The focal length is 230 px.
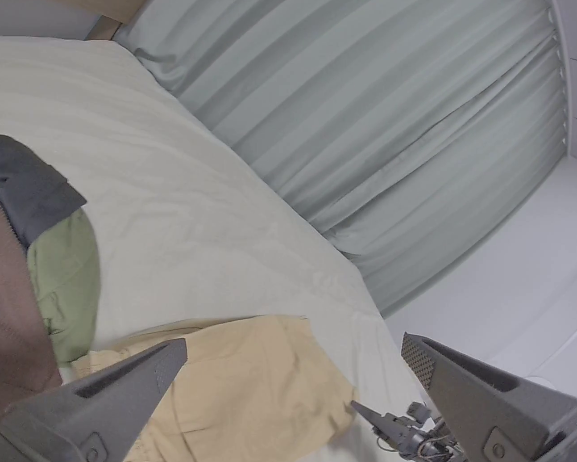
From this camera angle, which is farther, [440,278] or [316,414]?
[440,278]

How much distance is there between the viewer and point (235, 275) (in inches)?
17.68

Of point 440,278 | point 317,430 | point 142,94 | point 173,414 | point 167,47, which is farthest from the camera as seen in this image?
point 440,278

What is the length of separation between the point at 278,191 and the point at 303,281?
2.155 ft

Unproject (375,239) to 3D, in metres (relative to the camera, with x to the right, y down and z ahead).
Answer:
(0.597, 0.058, 1.534)

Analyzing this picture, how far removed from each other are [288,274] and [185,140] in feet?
1.712

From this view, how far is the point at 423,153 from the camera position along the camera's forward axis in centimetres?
117.1

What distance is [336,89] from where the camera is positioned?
3.173 feet

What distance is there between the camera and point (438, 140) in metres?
1.131

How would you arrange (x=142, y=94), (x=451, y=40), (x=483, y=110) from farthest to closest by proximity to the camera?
(x=483, y=110)
(x=451, y=40)
(x=142, y=94)

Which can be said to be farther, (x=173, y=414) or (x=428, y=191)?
(x=428, y=191)

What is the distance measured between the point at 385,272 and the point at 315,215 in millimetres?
859

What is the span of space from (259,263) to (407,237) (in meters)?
1.401

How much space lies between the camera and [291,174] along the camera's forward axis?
120.3 cm

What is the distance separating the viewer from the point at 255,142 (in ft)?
3.538

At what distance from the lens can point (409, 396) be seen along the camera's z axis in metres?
0.760

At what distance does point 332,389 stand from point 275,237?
0.489m

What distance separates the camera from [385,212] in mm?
1418

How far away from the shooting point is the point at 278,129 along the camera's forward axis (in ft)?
3.451

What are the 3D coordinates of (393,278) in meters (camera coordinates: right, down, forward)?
(0.892, 0.402, 1.844)

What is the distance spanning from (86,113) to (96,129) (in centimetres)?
4.9

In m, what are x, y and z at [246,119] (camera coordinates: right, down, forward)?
(-0.195, -0.515, 0.998)

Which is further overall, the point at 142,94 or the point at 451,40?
the point at 451,40
